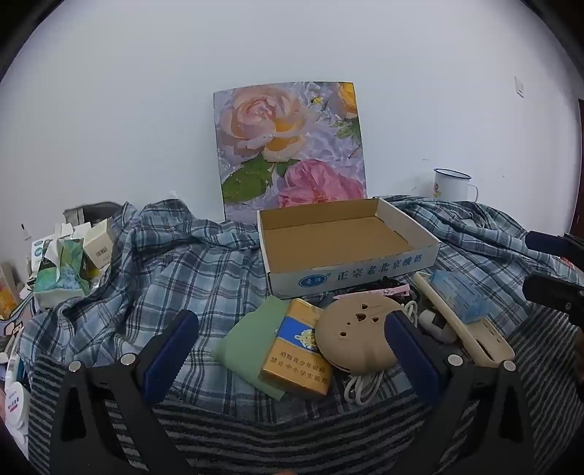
I need to know: is the spot at pixel (118, 127) nearer the camera than the spot at pixel (400, 421) is? Answer yes or no.
No.
Depth reading at the spot at pixel (131, 132)? Use a full sentence.
The spot at pixel (131, 132) has a depth from the camera of 36.5 centimetres.
Ranking the spot at pixel (405, 217) and the spot at pixel (230, 199) by distance from the camera, which comes out farther? Use a full sentence.
Ranking the spot at pixel (405, 217) and the spot at pixel (230, 199) by depth, the farther comes out as the spot at pixel (230, 199).
So how far is the spot at pixel (284, 62) from the spot at pixel (400, 421)? Use a full sentence.
The estimated distance from the spot at pixel (400, 421) to the spot at pixel (284, 62) is 57.8 centimetres.
